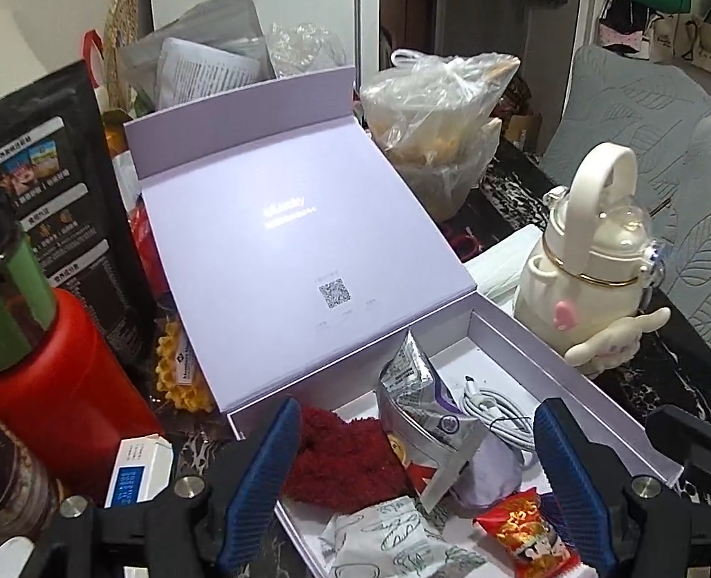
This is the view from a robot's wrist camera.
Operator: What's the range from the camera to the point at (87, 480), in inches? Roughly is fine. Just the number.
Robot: 8
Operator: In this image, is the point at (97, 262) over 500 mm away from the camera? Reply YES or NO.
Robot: NO.
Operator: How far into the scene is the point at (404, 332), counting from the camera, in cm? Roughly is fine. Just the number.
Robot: 32
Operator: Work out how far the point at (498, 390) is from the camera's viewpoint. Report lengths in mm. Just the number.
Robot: 326
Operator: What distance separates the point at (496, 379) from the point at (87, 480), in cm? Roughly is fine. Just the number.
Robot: 32
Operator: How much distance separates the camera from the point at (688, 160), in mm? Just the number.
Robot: 410
